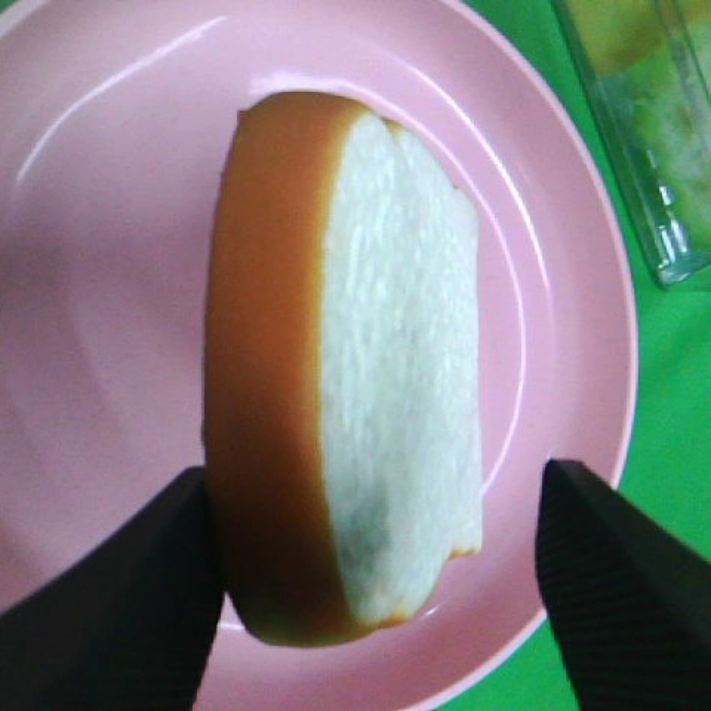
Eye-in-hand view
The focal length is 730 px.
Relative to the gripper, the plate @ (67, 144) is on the left.
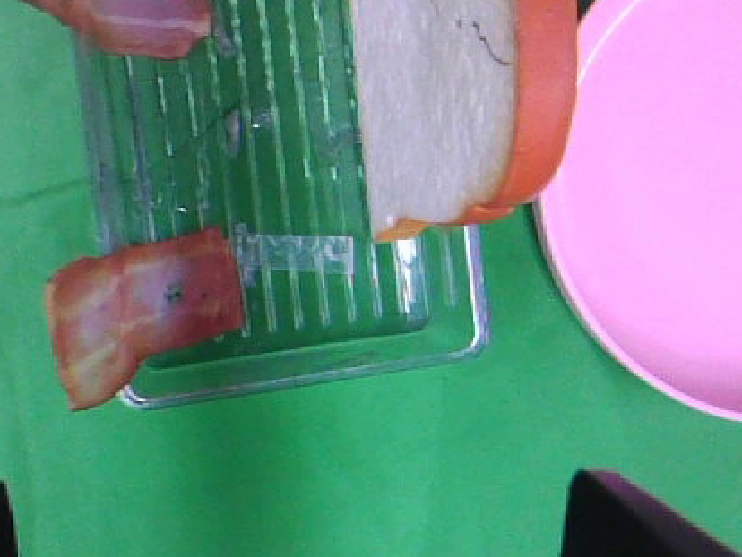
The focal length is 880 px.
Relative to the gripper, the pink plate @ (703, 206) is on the right.
